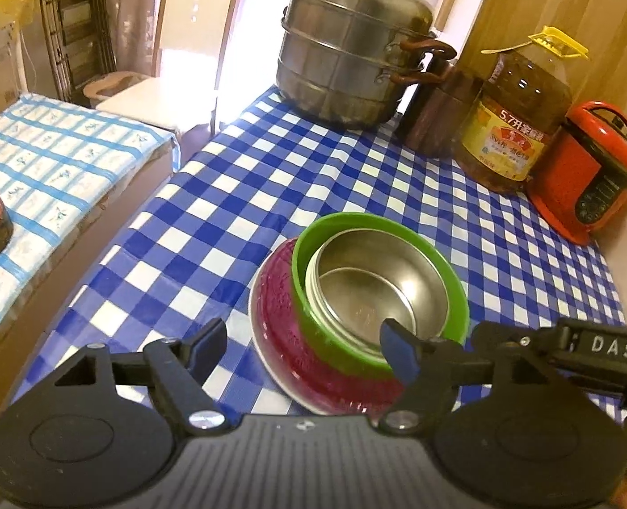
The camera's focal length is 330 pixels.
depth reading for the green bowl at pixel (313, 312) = 0.221 m
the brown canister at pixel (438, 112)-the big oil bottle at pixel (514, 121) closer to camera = The big oil bottle
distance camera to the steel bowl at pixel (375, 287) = 0.302 m
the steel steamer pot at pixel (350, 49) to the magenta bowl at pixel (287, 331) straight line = 0.447 m
